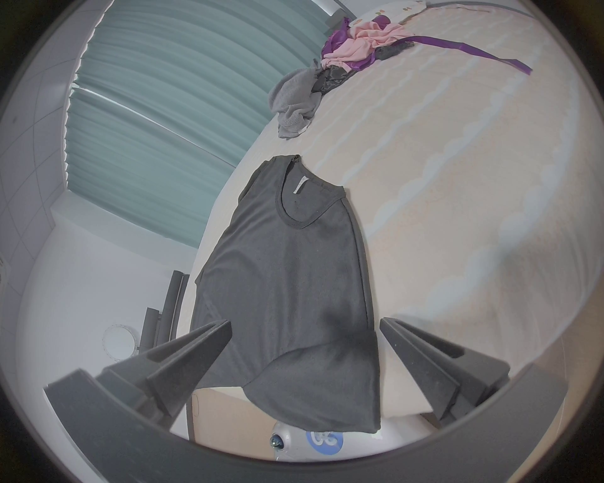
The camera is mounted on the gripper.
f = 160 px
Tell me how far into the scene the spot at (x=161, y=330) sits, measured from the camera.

148.2 centimeters.

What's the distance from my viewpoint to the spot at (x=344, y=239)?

14.9 centimeters.

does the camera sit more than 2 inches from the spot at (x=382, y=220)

Yes.

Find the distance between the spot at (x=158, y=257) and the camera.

192.5 centimeters.

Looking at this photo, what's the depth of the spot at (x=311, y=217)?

20.0 centimeters.

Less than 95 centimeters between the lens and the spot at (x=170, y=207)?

No.

